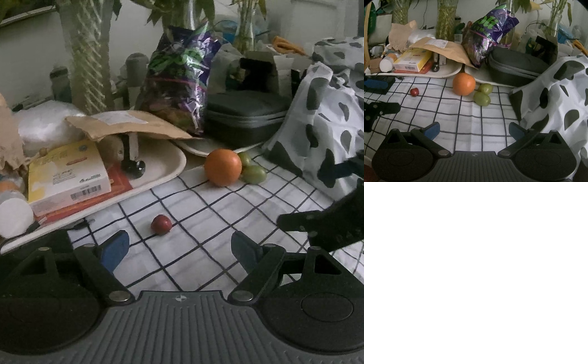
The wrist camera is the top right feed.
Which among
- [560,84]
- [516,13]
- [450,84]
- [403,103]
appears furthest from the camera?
[516,13]

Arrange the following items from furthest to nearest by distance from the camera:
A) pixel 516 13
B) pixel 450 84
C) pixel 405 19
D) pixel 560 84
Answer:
pixel 516 13
pixel 405 19
pixel 450 84
pixel 560 84

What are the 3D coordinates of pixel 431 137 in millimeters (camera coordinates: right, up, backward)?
(-45, -43, -99)

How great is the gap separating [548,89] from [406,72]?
0.376 metres

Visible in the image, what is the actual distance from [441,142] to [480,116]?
0.305 feet

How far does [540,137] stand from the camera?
6.8cm

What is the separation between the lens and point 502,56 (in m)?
0.249

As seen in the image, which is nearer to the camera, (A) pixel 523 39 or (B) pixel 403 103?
(B) pixel 403 103

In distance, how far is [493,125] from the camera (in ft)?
0.653

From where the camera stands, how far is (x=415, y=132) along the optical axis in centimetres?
7.5

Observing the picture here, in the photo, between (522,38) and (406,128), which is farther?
(522,38)

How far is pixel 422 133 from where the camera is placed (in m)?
0.083

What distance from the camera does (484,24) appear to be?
241 mm

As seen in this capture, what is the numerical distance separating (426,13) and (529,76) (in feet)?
3.167

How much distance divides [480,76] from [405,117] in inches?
8.42

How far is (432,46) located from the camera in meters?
0.233

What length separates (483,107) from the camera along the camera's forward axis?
22.7 cm

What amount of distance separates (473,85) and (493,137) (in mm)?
114

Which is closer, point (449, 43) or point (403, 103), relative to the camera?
point (403, 103)

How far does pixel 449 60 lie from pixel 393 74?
195 mm

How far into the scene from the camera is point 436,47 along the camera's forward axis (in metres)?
0.237

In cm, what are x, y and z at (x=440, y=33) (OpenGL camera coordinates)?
(-12.6, 23.9, -32.2)

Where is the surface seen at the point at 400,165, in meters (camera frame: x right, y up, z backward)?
(-0.040, -0.036, -0.037)
